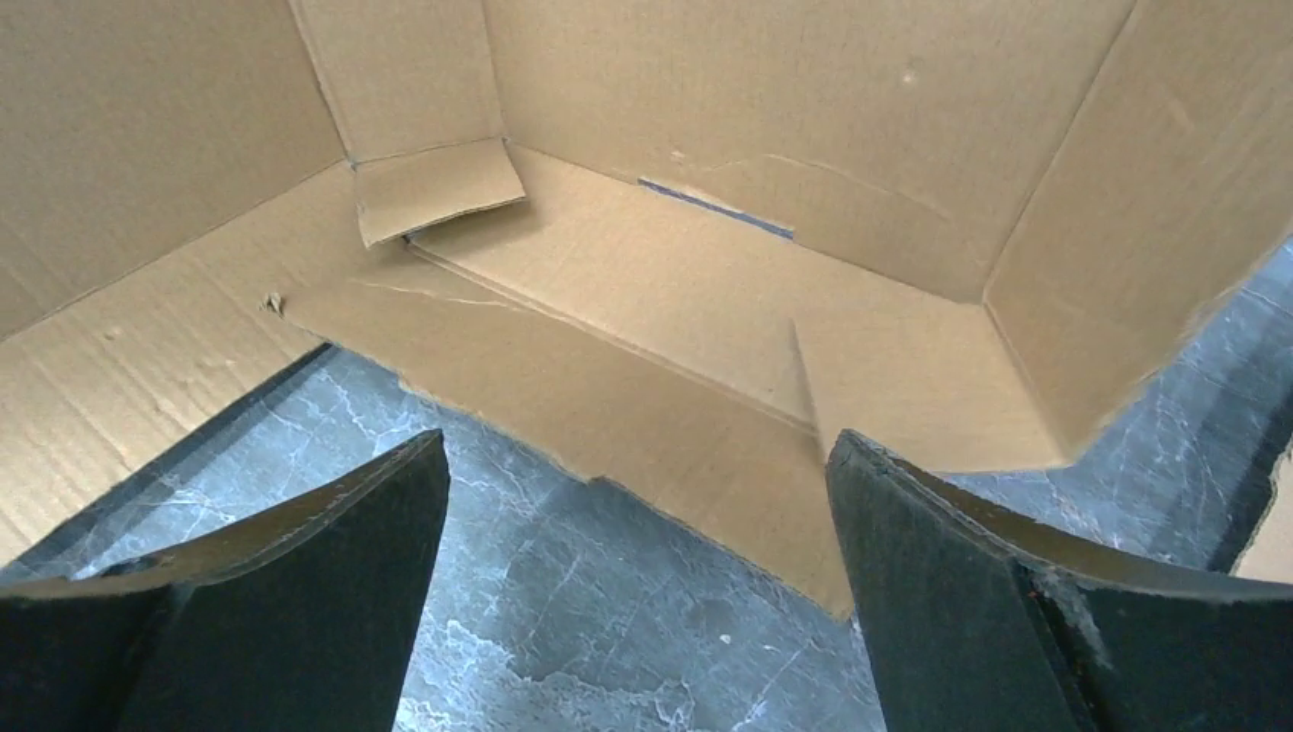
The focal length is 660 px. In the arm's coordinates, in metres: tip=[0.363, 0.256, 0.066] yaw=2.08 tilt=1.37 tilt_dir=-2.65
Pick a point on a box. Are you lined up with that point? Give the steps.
Box: at (882, 217)
Spot straight below the gripper: (619, 508)
Offset right in the image: about 0.082 m
Offset up in the image: about 0.090 m
Image right, in the arm's axes = (cos(yaw), sin(yaw)) = (cos(2.08), sin(2.08)) = (-0.487, 0.873)
Image up, in the arm's axes = (-sin(yaw), cos(yaw)) = (-0.873, -0.487)
Move = offset right * image right + offset up * image up = 0.082 * (-0.487, 0.873) + 0.090 * (-0.873, -0.487) = (-0.119, 0.028) m
New position = tip + move = (0.363, 0.256) + (-0.119, 0.028) = (0.244, 0.284) m
Distance to move = sqrt((-0.119)^2 + 0.028^2) = 0.122 m
Lined up (within 0.02 m)? 0.122 >= 0.02, so no
